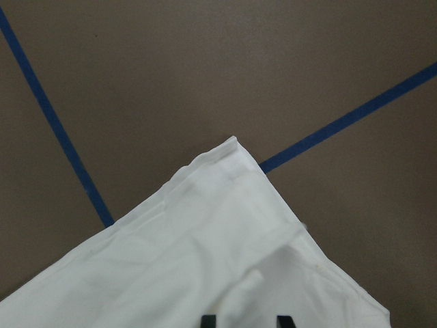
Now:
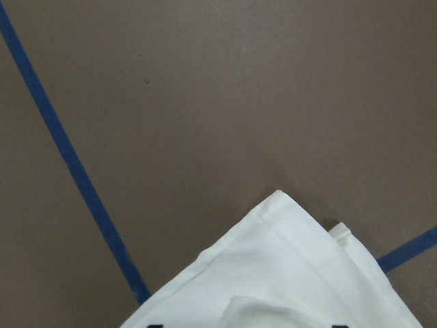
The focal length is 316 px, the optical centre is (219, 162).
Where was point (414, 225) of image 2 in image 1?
[288, 137]
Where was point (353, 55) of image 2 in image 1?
[248, 12]
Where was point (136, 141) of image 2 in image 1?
[87, 80]
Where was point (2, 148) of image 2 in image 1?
out of view
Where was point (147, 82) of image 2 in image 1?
[96, 36]
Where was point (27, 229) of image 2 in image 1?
[8, 147]
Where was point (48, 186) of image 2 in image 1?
[23, 115]
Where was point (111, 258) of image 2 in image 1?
[69, 166]
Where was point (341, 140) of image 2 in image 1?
[237, 76]
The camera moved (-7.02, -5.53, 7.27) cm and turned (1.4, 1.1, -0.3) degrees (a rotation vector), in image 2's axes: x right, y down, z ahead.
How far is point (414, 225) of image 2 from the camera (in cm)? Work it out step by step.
Match in image 1: (288, 137)
Lens distortion: small
Without the rotation = (288, 137) rotated by (-1.4, -1.1, 0.3) degrees = (282, 145)
Disparity in x = 282 - 414 = -132 px
Pixels from centre = 282 - 219 = 63 px
Depth = (focal length × move right - pixels from centre × move ahead) / disparity = (316 × (-7.02) - 63 × 7.27) / (-132) = (-2218.32 - 458.01) / (-132) = -2676.33 / (-132) = 20.3 cm
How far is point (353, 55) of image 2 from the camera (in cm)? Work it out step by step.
Match in image 1: (248, 12)
Lens distortion: small
Without the rotation = (248, 12) rotated by (-1.4, -1.1, 0.3) degrees = (242, 22)
Disparity in x = 242 - 353 = -111 px
Pixels from centre = 242 - 219 = 23 px
Depth = (focal length × move right - pixels from centre × move ahead) / disparity = (316 × (-7.02) - 23 × 7.27) / (-111) = (-2218.32 - 167.21) / (-111) = -2385.53 / (-111) = 21.5 cm
